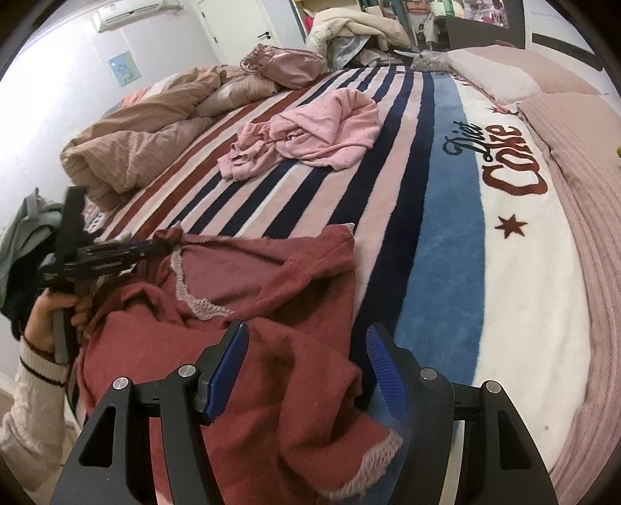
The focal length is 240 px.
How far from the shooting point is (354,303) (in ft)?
0.606

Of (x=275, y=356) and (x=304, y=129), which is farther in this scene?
(x=304, y=129)

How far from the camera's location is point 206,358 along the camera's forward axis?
81 millimetres

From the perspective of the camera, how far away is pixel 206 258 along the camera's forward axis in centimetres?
25.6

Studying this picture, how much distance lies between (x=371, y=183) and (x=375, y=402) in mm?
235

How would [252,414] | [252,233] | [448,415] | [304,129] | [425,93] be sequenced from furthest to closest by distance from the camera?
[425,93] > [304,129] > [252,233] > [252,414] > [448,415]

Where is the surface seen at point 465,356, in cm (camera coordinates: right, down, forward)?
(11.1, 6.3, 12.9)

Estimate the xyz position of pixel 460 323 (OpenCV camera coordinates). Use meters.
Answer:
(0.114, 0.042, 0.144)

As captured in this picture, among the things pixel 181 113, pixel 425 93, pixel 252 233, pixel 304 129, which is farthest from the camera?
pixel 181 113

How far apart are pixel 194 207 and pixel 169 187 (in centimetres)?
18.1

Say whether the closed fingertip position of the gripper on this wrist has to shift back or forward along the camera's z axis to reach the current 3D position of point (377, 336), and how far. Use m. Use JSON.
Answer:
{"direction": "back", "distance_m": 0.026}

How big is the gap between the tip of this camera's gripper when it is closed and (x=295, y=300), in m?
0.052

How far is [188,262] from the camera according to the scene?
0.262 m

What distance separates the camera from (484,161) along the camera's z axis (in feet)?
0.758

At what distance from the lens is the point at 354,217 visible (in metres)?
0.241

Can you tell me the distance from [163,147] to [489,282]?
2.484 feet

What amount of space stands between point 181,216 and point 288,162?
0.658 feet

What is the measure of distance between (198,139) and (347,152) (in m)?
0.582

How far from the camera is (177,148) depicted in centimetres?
58.3

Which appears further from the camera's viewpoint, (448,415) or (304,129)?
(304,129)

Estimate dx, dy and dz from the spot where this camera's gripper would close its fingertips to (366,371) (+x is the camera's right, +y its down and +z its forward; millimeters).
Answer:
(41, 36, 19)

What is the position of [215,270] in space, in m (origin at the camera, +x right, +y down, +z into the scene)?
(-0.094, 0.005, 0.240)

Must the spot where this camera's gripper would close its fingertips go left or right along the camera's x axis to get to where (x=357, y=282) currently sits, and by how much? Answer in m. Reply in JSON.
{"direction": "right", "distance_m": 0.043}

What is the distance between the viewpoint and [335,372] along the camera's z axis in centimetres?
12.2

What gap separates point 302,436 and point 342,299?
103 mm

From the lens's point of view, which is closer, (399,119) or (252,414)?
(252,414)

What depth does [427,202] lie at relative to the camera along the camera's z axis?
0.224m
